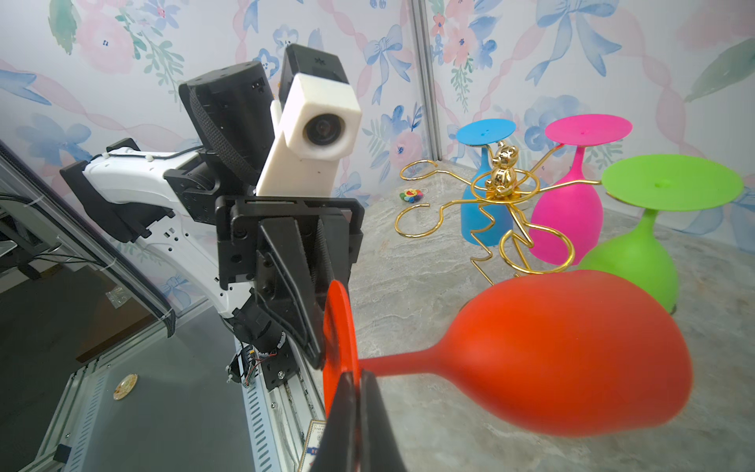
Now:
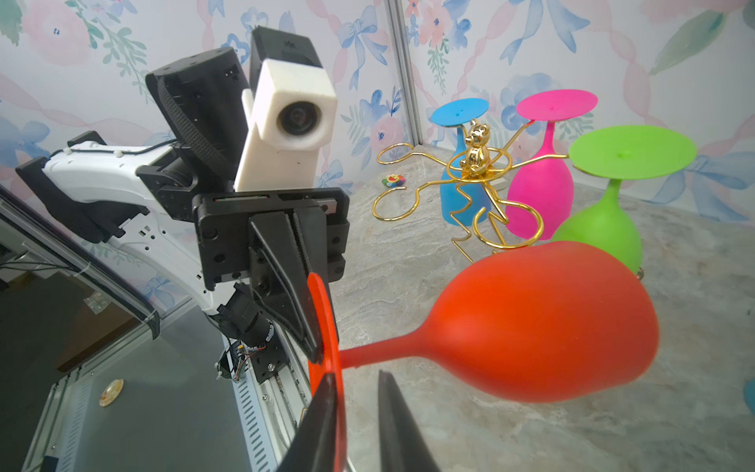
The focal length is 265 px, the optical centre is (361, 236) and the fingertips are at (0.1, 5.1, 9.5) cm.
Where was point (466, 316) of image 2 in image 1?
[484, 339]
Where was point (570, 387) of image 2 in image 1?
[593, 423]
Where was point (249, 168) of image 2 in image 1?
[272, 174]
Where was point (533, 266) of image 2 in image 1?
[557, 294]
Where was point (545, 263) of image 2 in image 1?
[571, 291]
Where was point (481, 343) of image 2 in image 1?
[500, 368]
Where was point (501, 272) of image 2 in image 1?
[524, 297]
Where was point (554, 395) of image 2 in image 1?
[575, 430]
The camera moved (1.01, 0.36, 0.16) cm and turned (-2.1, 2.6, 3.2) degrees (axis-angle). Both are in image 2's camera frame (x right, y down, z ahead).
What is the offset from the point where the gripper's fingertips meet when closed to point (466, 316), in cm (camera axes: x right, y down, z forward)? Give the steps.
Match in image 1: (484, 339)
Lens distortion: small
With the camera's turn undone = (484, 339) rotated by (2.1, -2.6, -3.2) degrees = (473, 320)
Shift in x = 473 − 466 = 7 px, too small to triangulate
Depth ≈ 12.5 cm
Right of the camera ≈ 5.0 cm
Down from the camera ≈ 3.5 cm
Offset = (right, down, depth) − fingertips = (5.0, 3.5, 12.5) − (0.1, 5.1, 9.5) = (4.9, -1.6, 3.0) cm
Between the fingers? no
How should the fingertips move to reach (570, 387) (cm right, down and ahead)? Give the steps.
Match in image 1: (593, 423)
Lens distortion: small
With the camera's turn undone = (593, 423) rotated by (2.1, -2.6, -3.2) degrees = (577, 390)
Shift in x = 577 − 570 = 7 px, too small to triangulate
Depth ≈ 12.0 cm
Right of the camera ≈ 9.5 cm
Down from the camera ≈ 6.4 cm
Offset = (right, down, depth) − fingertips = (9.5, 6.4, 12.0) − (0.1, 5.1, 9.5) = (9.4, 1.3, 2.5) cm
Between the fingers? no
